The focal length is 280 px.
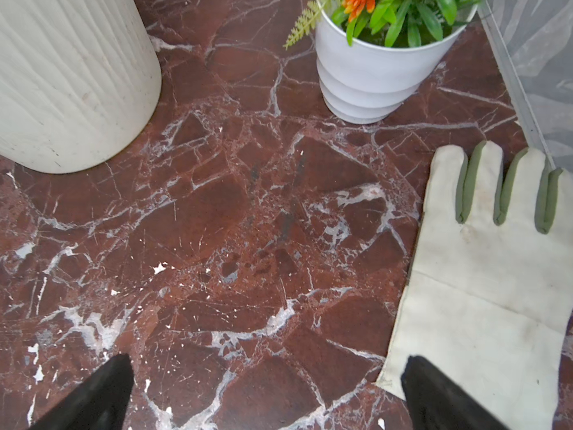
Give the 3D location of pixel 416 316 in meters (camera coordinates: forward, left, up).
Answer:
(0.264, -0.116, -0.086)

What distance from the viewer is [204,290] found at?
0.27 m

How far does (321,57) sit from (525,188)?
0.754 feet

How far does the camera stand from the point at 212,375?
252mm

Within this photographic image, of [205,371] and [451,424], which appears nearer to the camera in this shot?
[451,424]

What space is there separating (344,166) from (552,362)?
9.33 inches

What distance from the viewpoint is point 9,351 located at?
0.834ft

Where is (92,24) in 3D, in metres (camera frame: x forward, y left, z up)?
(0.214, 0.161, 0.147)

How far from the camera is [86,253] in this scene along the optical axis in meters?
0.28

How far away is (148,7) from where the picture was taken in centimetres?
39.0

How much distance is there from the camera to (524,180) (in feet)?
0.95

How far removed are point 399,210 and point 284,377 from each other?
0.19 metres

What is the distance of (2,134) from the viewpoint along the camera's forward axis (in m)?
0.23

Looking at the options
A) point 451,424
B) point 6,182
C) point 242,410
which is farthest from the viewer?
point 6,182

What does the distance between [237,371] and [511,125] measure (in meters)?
0.38

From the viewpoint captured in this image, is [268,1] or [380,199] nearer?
[380,199]

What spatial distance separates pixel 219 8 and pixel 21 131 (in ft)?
0.98

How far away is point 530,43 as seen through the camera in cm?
39.0

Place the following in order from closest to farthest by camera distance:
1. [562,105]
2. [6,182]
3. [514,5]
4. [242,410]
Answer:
[242,410], [6,182], [562,105], [514,5]

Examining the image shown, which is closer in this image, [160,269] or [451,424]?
[451,424]

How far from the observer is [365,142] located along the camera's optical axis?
324 millimetres

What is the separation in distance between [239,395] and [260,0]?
1.516ft

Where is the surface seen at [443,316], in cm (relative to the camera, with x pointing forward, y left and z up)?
(26.4, -14.0, -8.5)
